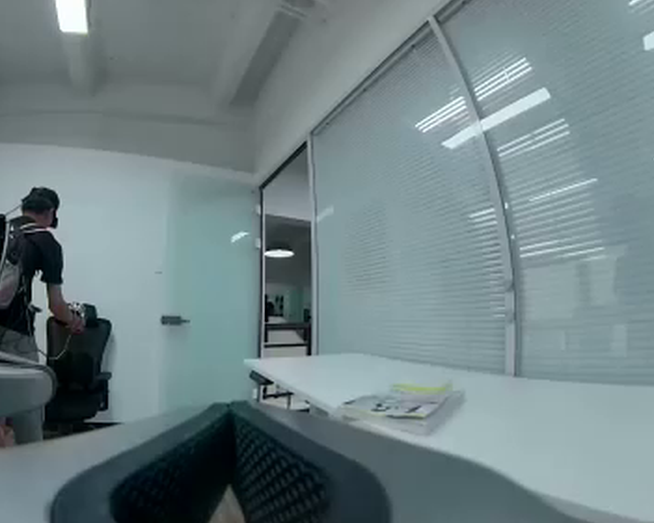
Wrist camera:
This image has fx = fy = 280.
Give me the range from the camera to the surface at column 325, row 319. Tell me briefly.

About 1.66 m from the camera.

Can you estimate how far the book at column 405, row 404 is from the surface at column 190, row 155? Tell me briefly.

2.58 m

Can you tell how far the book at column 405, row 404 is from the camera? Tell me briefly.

Close to 0.56 m.

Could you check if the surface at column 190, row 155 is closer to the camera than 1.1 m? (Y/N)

N.

